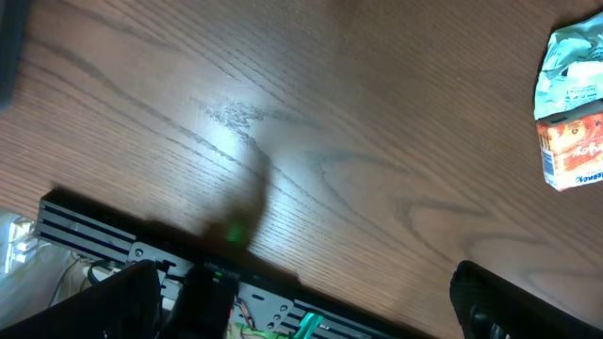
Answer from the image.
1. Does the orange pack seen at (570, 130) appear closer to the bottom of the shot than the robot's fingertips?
No.
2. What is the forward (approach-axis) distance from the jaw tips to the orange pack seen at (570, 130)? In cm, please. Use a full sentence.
In the pointing direction, the distance still to close between the jaws and the orange pack seen at (570, 130) is 19.1 centimeters.
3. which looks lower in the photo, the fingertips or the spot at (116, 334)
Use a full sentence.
The spot at (116, 334) is lower in the photo.
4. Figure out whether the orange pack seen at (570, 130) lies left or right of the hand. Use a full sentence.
Relative to the end effector, the orange pack seen at (570, 130) falls on the right.
